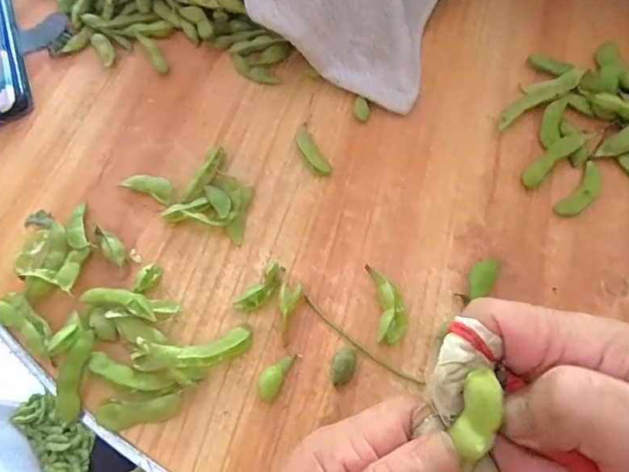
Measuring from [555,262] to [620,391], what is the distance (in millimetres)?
146

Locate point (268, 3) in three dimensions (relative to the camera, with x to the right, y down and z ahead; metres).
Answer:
(-0.029, -0.150, 0.304)

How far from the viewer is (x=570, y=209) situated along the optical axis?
0.937 ft

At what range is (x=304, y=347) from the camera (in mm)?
268

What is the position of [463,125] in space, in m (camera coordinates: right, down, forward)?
(0.104, -0.077, 0.325)

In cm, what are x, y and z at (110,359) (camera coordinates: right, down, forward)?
(-11.6, 7.0, 27.0)

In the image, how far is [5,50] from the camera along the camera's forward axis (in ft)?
1.219

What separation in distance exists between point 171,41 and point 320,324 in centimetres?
26.1

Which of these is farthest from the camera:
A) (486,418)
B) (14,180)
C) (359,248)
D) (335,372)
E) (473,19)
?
(473,19)

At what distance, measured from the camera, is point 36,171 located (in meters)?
0.337

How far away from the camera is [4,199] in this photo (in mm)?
326

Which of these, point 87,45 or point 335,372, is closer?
point 335,372

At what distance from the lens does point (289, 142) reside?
0.330m

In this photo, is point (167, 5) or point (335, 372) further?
point (167, 5)

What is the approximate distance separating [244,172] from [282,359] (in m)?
0.128

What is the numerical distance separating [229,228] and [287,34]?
133mm

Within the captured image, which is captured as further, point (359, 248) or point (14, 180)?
point (14, 180)

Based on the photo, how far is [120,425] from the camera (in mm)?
253

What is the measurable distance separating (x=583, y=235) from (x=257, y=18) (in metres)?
0.247

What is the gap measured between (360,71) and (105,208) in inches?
7.91

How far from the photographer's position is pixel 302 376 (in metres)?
0.261

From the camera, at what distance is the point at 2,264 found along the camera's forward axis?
1.006ft

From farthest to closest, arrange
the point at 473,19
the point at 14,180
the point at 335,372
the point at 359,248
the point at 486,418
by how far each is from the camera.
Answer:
the point at 473,19, the point at 14,180, the point at 359,248, the point at 335,372, the point at 486,418
